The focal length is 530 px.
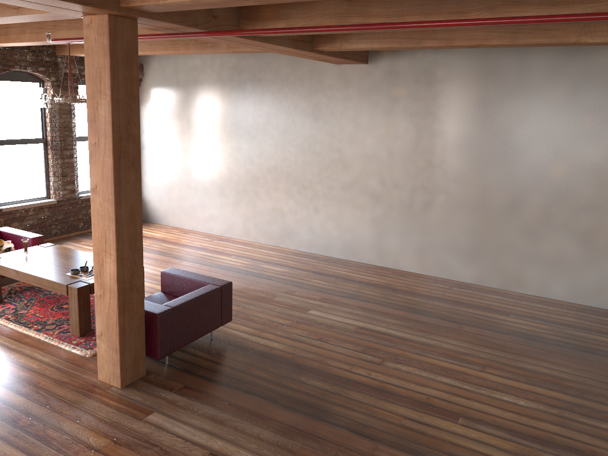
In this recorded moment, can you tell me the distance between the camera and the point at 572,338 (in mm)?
5868

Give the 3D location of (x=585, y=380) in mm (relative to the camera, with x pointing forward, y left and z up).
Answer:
(4937, -2639, -1663)

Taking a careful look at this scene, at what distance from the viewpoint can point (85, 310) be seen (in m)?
5.46

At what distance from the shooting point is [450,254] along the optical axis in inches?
303

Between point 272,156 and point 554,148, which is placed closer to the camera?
point 554,148

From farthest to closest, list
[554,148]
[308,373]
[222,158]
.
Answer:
[222,158], [554,148], [308,373]

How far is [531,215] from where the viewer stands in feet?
23.2

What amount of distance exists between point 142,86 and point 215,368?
6943 millimetres

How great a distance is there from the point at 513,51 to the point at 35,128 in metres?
7.54

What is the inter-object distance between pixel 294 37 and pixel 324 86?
2.34 m

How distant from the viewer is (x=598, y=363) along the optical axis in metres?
5.29

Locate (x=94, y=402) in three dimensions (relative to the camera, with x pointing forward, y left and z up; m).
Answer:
(4.32, 1.72, -1.63)

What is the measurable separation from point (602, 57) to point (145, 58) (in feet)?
25.2

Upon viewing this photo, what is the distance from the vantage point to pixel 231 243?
30.6 feet

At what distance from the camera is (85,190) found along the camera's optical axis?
9.81 m

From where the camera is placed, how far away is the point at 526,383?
4.86m

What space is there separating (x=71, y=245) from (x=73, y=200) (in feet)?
3.22

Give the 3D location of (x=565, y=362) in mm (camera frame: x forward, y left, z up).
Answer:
(5287, -2629, -1596)

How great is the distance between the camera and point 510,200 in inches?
282

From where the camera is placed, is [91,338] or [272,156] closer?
[91,338]

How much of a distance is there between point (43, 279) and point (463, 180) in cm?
548

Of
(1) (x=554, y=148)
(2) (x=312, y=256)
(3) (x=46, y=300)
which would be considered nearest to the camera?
(3) (x=46, y=300)

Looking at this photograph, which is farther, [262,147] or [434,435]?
[262,147]
